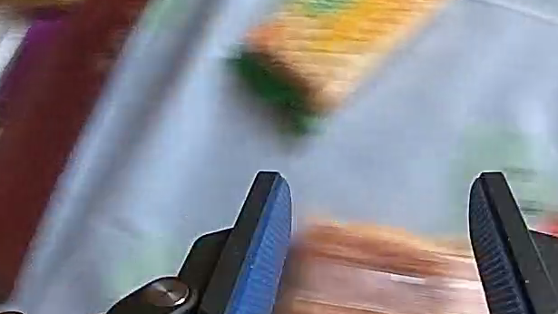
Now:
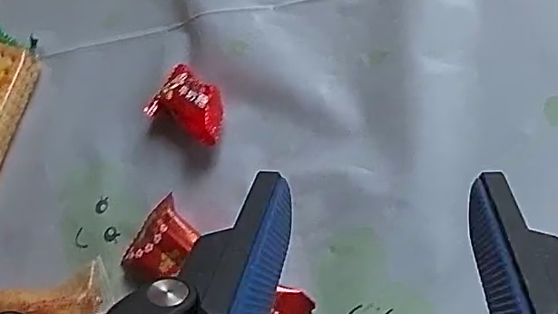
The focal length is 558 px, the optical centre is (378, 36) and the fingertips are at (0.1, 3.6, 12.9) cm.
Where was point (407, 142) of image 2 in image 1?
out of view
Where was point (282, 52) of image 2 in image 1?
out of view
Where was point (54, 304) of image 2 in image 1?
[446, 258]
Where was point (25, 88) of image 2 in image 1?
[433, 13]
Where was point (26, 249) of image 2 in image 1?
[394, 182]
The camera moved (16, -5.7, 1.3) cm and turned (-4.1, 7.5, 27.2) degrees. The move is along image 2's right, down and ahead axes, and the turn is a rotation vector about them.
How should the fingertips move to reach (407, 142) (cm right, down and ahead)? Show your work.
Same point in image 1: out of view, so can't triangulate
Depth ~ 19.7 cm
Right of the camera = (x - centre x) * depth / focal length = (407 - 378) * 19.7 / 558 = 1.0 cm
Down from the camera = (y - centre y) * depth / focal length = (142 - 36) * 19.7 / 558 = 3.7 cm
Offset = (right, down, depth) - fingertips = (1.0, 3.7, 19.7) - (0.1, 3.6, 12.9) = (0.9, 0.1, 6.8) cm
Between the fingers? no
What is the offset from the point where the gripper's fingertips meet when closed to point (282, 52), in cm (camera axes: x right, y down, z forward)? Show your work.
Same point in image 1: out of view, so can't triangulate
Depth ~ 22.6 cm
Right of the camera = (x - centre x) * depth / focal length = (282 - 378) * 22.6 / 558 = -3.9 cm
Down from the camera = (y - centre y) * depth / focal length = (52 - 36) * 22.6 / 558 = 0.6 cm
Offset = (right, down, depth) - fingertips = (-3.9, 0.6, 22.6) - (0.1, 3.6, 12.9) = (-4.0, -3.0, 9.7) cm
Between the fingers? no
